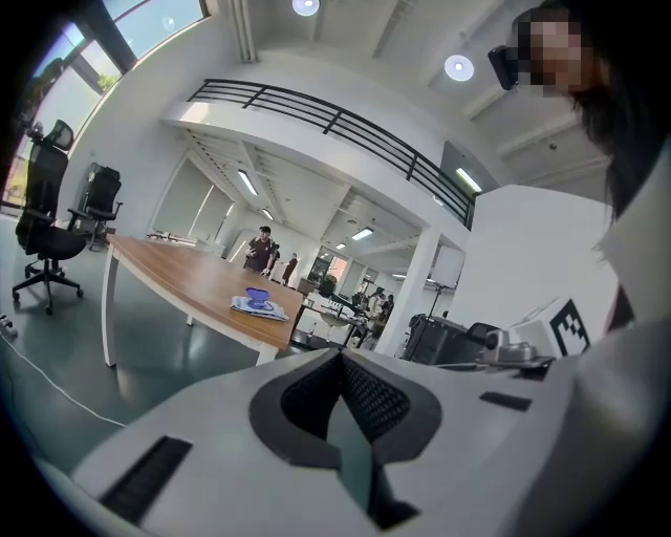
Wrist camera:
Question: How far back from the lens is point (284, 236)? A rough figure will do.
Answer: Roughly 4.9 m.

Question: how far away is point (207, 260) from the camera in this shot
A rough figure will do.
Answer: Roughly 0.9 m.

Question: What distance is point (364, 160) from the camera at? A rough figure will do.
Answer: Roughly 2.0 m.

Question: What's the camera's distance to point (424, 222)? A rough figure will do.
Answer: Roughly 2.3 m.

